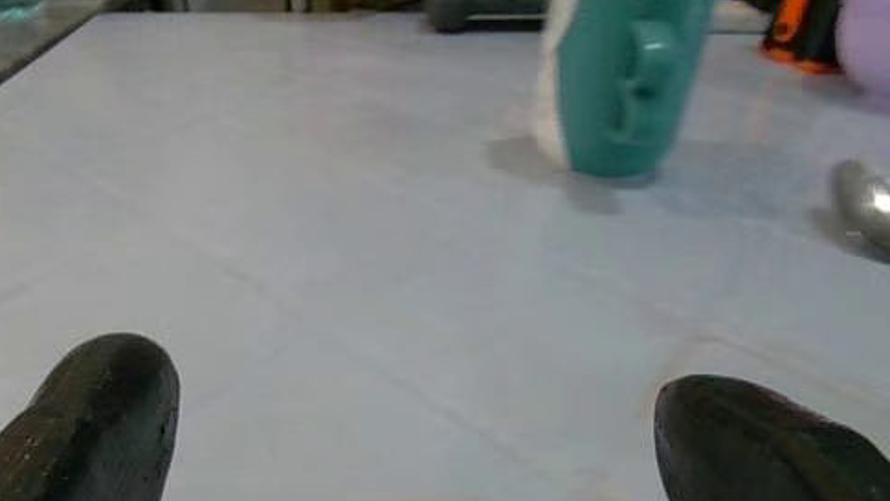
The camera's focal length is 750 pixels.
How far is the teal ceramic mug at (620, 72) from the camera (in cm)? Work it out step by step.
Actual size ≈ 6.7 cm
Endpoints: (543, 62), (690, 82)
Apparent size = √((690 - 543)² + (82 - 62)²) = 148 px
Depth = focal length × actual size / apparent size = 750 × 6.7 / 148 = 34.0 cm
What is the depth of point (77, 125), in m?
0.440
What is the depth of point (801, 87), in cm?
54.4
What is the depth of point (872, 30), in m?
0.495
